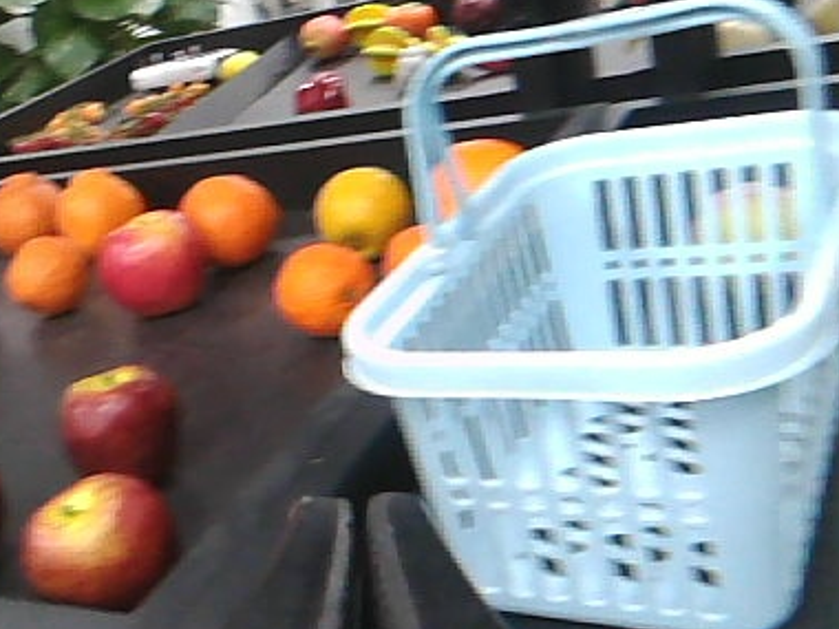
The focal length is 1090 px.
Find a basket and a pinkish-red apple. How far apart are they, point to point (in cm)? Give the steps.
Basket: at (667, 285), depth ≈ 66.5 cm
Pinkish-red apple: at (118, 411), depth ≈ 68.0 cm
Gap across the image ≈ 34.6 cm
Depth gap = 68.0 - 66.5 = 1.5 cm
Straight-line distance = √(gap across the image² + depth gap²) = √(34.6² + 1.5²) = 34.6 cm
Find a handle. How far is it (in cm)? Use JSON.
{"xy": [427, 140], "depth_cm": 53.2}
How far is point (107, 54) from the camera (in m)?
2.92
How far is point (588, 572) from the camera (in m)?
0.47
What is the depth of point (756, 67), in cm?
100.7
